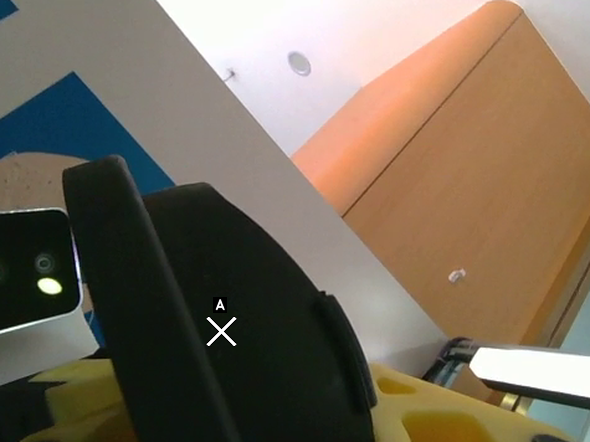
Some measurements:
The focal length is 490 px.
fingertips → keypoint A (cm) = 3.4
